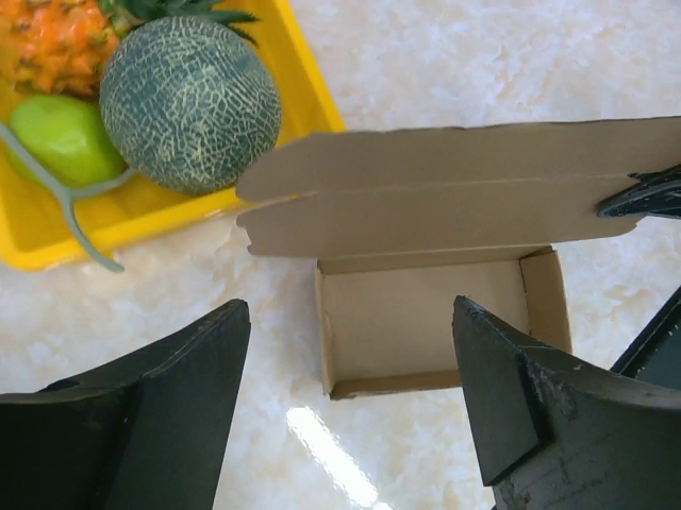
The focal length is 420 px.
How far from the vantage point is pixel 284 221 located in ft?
0.777

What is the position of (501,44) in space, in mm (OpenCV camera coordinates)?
(171, -232, 451)

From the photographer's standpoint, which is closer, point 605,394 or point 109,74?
point 605,394

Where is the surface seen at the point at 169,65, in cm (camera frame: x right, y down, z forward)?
(-10.2, -11.0, 23.8)

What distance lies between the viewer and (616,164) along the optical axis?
215 mm

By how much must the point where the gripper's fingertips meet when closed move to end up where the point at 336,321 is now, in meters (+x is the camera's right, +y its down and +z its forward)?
(-0.008, 0.034, 0.190)

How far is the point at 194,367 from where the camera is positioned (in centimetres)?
9.8

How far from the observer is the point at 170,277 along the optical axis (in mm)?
331

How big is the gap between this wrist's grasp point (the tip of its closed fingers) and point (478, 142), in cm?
9.8

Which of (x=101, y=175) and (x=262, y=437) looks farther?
(x=262, y=437)

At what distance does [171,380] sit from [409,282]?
11.06 inches

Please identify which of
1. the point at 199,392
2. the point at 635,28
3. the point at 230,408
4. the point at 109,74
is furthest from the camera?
the point at 635,28

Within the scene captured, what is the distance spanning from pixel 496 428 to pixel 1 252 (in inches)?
11.75

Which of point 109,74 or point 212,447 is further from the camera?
point 109,74

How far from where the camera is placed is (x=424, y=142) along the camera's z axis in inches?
7.15

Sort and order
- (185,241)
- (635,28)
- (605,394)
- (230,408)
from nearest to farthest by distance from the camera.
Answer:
1. (605,394)
2. (230,408)
3. (185,241)
4. (635,28)

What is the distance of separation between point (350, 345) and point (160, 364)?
257 mm

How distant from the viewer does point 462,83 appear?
42.9 cm

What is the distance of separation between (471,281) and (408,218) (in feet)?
0.457

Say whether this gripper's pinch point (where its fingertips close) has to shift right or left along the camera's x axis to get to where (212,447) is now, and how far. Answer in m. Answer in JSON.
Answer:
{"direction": "left", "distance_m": 0.037}

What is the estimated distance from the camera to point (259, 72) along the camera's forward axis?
275 mm

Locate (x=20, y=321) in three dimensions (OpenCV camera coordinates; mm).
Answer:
(-241, 49, 304)

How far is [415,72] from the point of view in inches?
16.57

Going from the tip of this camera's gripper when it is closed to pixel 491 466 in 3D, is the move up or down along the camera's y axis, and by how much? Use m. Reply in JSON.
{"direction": "down", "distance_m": 0.036}

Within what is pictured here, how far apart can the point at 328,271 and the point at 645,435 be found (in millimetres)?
294

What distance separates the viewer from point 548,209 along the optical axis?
253 mm

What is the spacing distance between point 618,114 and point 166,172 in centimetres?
47.3
